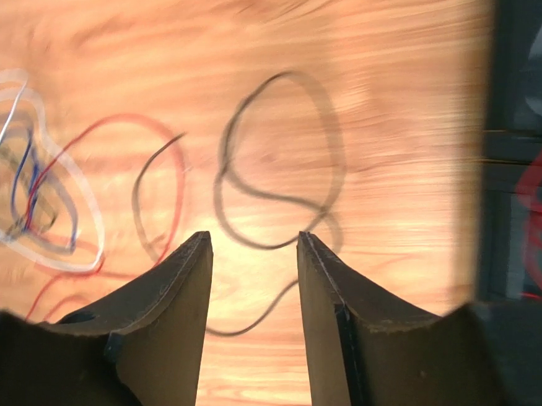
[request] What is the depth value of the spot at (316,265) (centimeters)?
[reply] ~10.6 cm
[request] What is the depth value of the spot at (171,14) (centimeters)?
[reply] ~27.2 cm
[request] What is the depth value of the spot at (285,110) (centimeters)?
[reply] ~27.0 cm
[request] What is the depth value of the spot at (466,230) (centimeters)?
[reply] ~26.3 cm
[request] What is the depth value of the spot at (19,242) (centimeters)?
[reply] ~33.5 cm
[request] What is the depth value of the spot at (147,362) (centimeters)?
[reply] ~6.3 cm
